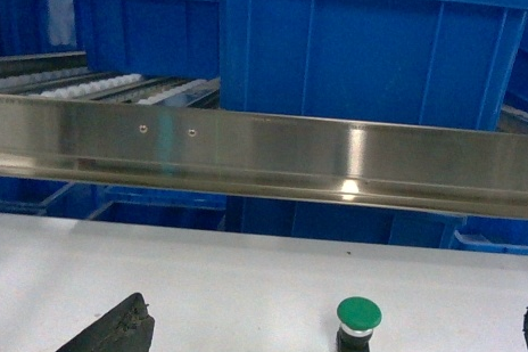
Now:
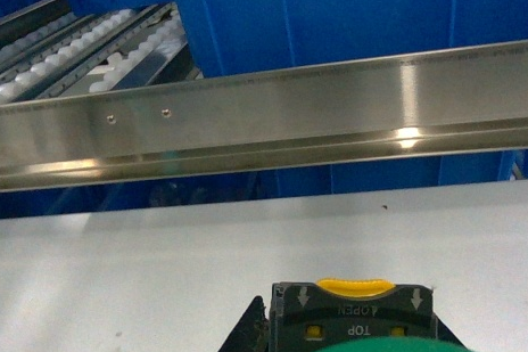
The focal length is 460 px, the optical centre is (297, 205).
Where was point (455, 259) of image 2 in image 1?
[404, 296]
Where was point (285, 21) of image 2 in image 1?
[303, 83]
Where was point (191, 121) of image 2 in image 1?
[211, 143]
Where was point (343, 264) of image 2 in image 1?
[311, 288]
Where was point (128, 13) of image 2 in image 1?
[138, 76]
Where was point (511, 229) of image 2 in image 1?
[449, 281]
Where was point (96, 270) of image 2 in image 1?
[80, 263]
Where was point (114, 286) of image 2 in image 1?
[97, 278]
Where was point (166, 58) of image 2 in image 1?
[194, 98]
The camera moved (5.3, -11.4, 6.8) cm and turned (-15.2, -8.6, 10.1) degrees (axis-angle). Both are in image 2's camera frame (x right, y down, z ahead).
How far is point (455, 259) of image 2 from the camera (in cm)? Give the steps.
In image 1: (404, 296)
Lens distortion: small
With the camera's turn undone = (404, 296) rotated by (15.2, 8.6, -10.1) degrees = (482, 147)
Disparity in y = 147 − 259 = -112 px
Pixels from centre = 147 − 205 = -58 px
Depth = (focal length × move down − pixels from centre × move ahead) ÷ disparity = (460 × (-11.4) − (-58) × 6.8) ÷ (-112) = (-5244 − (-394.4)) ÷ (-112) = -4849.6 ÷ (-112) = 43.3 cm
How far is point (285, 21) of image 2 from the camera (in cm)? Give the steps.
In image 1: (303, 83)
Lens distortion: small
With the camera's turn undone = (303, 83) rotated by (15.2, 8.6, -10.1) degrees = (341, -68)
Disparity in y = -68 − 21 = -89 px
Pixels from centre = -68 − 205 = -273 px
Depth = (focal length × move down − pixels from centre × move ahead) ÷ disparity = (460 × (-11.4) − (-273) × 6.8) ÷ (-89) = (-5244 − (-1856.4)) ÷ (-89) = -3387.6 ÷ (-89) = 38.1 cm
